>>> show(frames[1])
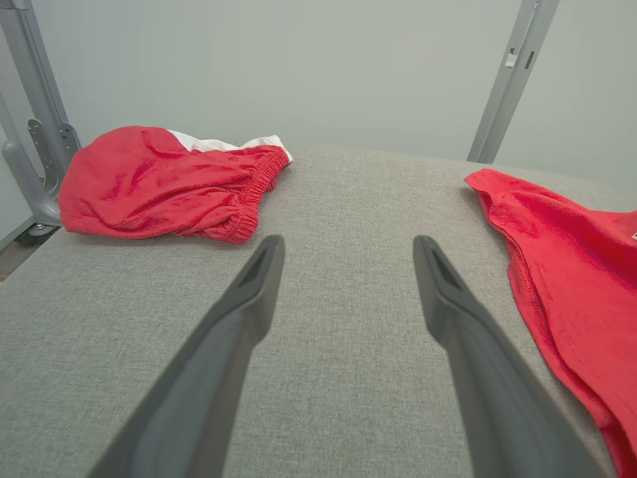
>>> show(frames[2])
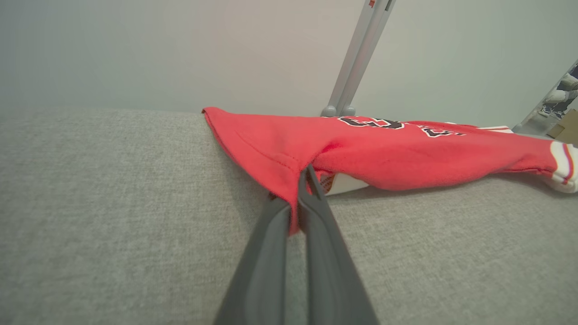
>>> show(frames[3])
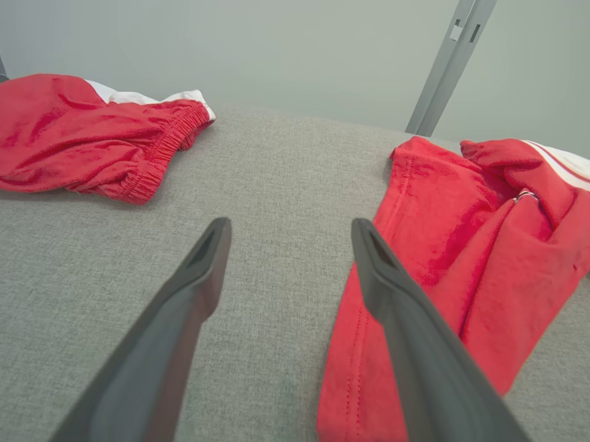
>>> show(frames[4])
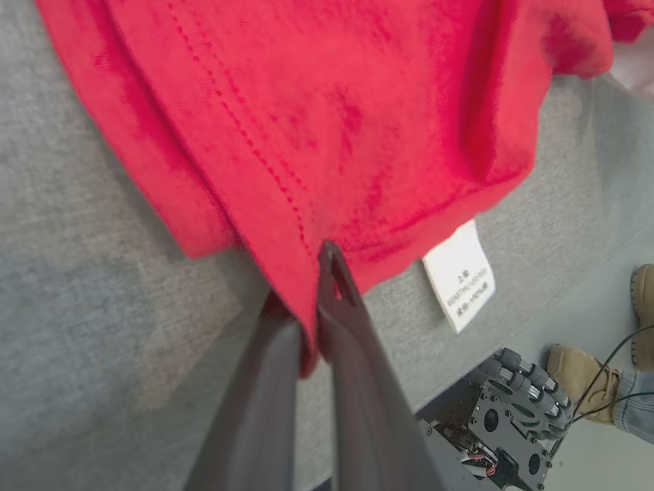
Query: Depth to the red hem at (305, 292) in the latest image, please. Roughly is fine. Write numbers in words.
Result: Three inches.
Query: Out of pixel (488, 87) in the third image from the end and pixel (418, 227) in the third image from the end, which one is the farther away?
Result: Pixel (488, 87) in the third image from the end.
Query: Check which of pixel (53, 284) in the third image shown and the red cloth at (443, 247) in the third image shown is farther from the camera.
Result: The red cloth at (443, 247) in the third image shown.
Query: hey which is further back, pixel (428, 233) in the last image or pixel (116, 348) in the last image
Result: Pixel (428, 233) in the last image.
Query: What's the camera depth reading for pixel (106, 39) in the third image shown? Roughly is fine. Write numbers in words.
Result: Twenty-four inches.
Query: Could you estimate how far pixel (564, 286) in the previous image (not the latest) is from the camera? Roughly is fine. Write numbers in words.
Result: Seven inches.
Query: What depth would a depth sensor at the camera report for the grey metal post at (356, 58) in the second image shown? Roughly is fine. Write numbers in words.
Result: Twenty inches.
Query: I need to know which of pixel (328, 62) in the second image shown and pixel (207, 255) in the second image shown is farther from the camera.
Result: Pixel (328, 62) in the second image shown.
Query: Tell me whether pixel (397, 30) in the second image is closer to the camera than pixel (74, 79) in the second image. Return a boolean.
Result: False
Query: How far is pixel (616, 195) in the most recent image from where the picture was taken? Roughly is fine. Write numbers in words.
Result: Eight inches.
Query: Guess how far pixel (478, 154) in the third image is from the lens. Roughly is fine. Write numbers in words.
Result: Twelve inches.
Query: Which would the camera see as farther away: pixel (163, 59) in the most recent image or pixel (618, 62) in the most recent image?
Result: Pixel (618, 62) in the most recent image.
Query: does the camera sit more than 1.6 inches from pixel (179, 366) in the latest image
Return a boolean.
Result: True
